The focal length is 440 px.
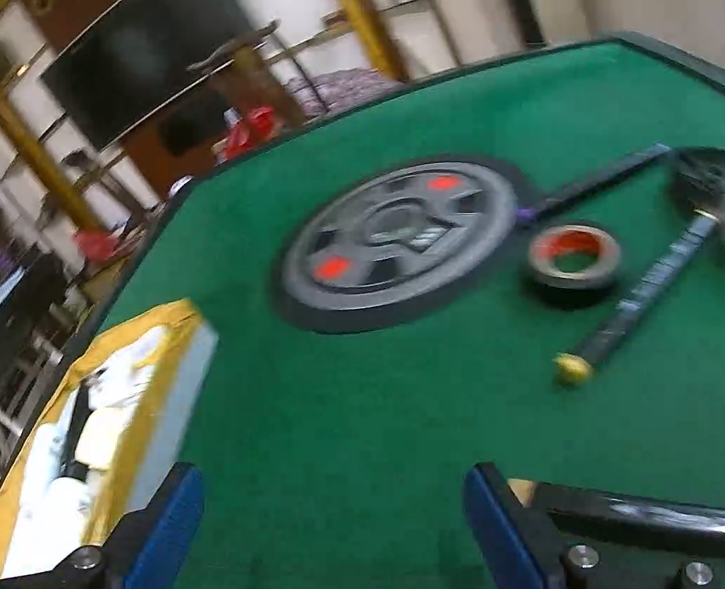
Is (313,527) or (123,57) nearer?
(313,527)

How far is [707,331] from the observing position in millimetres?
167

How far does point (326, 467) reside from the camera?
0.21 metres

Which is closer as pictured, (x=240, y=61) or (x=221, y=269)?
(x=221, y=269)

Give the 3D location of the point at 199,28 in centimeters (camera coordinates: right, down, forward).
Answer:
(-77.8, -137.6, 178.2)

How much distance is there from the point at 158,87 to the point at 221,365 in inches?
89.45

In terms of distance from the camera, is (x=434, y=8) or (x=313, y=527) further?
(x=434, y=8)

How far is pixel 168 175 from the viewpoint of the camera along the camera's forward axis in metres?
2.42

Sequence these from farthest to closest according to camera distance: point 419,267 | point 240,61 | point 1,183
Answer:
point 1,183 > point 240,61 > point 419,267

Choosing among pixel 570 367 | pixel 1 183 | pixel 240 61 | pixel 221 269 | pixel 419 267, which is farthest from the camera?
pixel 1 183

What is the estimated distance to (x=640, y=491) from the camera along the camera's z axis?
13.4 cm

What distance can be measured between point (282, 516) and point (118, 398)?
0.650 feet

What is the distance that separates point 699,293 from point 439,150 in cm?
30.2

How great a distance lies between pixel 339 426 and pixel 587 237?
18.1 centimetres

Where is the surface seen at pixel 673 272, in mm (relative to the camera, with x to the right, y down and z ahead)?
(174, -18, 197)

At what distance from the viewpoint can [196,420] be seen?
0.28m

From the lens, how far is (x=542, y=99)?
439 millimetres

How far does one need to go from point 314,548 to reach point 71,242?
3.17 meters

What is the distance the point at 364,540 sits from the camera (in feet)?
0.55

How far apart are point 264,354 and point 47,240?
3184 mm

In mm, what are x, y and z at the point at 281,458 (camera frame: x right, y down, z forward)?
(-44, 89, 222)

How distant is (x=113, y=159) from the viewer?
2.32m

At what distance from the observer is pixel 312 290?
1.085 ft
